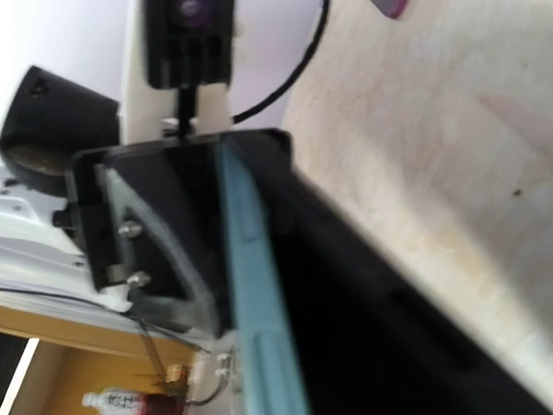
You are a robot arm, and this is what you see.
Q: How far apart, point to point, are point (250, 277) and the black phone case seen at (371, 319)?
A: Approx. 2.2 cm.
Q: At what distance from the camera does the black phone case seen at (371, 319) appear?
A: Approx. 6.9 cm.
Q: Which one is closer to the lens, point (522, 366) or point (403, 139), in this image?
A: Point (522, 366).
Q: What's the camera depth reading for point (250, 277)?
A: Approx. 7.5 cm.
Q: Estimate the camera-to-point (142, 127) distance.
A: Approx. 18.8 cm.
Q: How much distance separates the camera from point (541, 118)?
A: Approx. 14.8 cm.
